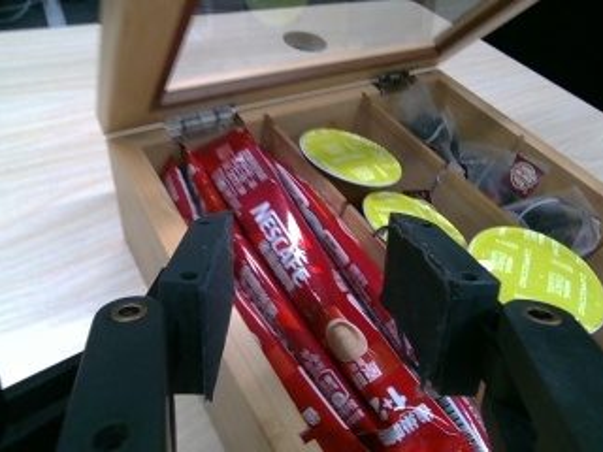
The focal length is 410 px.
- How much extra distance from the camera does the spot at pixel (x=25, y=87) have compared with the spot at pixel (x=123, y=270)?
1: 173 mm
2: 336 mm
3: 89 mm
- 3: 89 mm
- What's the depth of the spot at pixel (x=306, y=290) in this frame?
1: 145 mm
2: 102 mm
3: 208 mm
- 1: 145 mm
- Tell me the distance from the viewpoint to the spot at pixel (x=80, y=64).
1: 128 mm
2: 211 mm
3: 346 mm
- 3: 346 mm
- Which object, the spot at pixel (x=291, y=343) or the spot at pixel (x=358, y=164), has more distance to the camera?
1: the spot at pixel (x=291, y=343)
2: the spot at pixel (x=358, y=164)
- 2: the spot at pixel (x=358, y=164)
